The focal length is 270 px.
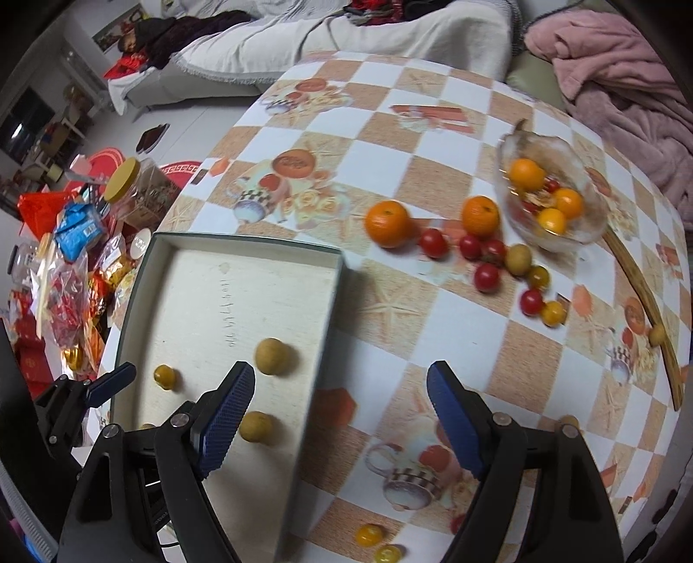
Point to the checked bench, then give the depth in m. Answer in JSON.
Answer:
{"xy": [381, 143], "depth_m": 0.249}

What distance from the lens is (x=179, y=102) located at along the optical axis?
140.2 cm

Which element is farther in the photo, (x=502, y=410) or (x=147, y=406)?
(x=147, y=406)

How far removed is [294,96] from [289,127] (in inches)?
3.16

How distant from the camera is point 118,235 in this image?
1.536ft

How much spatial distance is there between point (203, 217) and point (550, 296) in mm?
358

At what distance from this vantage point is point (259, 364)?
0.602 ft

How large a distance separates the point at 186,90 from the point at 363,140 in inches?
61.77

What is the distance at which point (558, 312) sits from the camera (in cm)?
16.2

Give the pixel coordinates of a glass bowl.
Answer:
[589, 217]

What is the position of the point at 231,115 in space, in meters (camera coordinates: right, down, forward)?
(-0.611, -1.008, 1.154)

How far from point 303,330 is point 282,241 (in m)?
0.071

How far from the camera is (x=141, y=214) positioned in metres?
0.424

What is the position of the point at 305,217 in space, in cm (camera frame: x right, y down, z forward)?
(-3.2, -7.2, 23.9)

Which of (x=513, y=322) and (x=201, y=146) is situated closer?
(x=513, y=322)

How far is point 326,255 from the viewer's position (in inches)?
7.75

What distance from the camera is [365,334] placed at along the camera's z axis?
202 mm

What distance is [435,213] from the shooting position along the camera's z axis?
0.718 ft

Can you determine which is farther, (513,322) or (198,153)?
(198,153)
